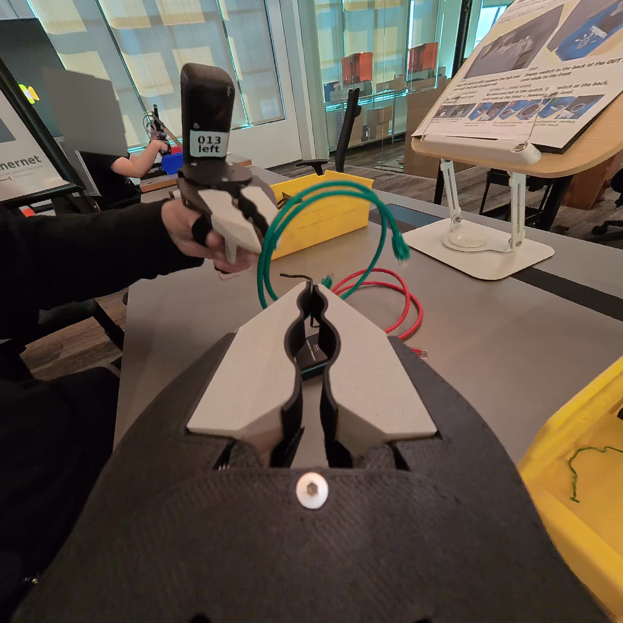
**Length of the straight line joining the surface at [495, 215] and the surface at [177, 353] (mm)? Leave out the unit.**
2437

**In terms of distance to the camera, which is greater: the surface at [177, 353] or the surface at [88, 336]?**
surface at [88, 336]

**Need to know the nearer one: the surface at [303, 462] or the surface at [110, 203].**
surface at [303, 462]

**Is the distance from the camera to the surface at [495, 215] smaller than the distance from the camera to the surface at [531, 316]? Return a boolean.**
false

